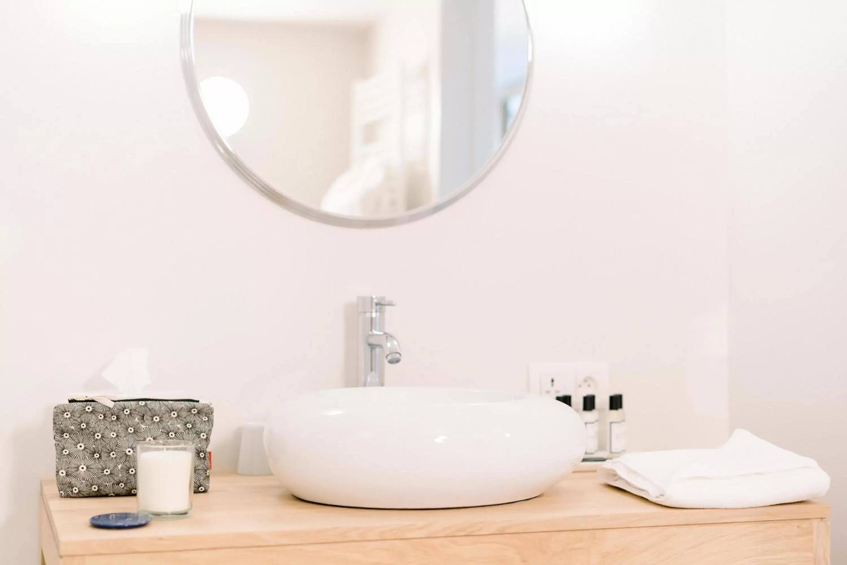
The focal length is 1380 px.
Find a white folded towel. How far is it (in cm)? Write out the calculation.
Pixel: (719, 475)
Edge pixels: (597, 475), (827, 475)
Size in pixels = 827 - 597 = 230 px
Physical size ~ 30.7 cm
Depth = focal length * physical size / size in pixels = 1380 * 30.7 / 230 = 184.2 cm
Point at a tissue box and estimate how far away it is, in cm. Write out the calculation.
Pixel: (118, 439)
Edge pixels: (57, 454), (211, 425)
Size in pixels = sqrt((211 - 57)**2 + (454 - 425)**2) = 157 px
Physical size ~ 21.0 cm
Depth = focal length * physical size / size in pixels = 1380 * 21.0 / 157 = 184.6 cm
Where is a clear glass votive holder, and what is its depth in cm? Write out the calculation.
Pixel: (164, 478)
Edge pixels: (164, 439), (165, 518)
Size in pixels = sqrt((165 - 164)**2 + (518 - 439)**2) = 79 px
Physical size ~ 9.7 cm
Depth = focal length * physical size / size in pixels = 1380 * 9.7 / 79 = 169.4 cm
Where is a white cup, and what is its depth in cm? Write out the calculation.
Pixel: (252, 451)
Edge pixels: (251, 423), (253, 475)
Size in pixels = sqrt((253 - 251)**2 + (475 - 423)**2) = 52 px
Physical size ~ 7.7 cm
Depth = focal length * physical size / size in pixels = 1380 * 7.7 / 52 = 204.3 cm
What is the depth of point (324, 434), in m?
1.737
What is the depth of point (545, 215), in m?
2.303
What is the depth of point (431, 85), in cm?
223.1
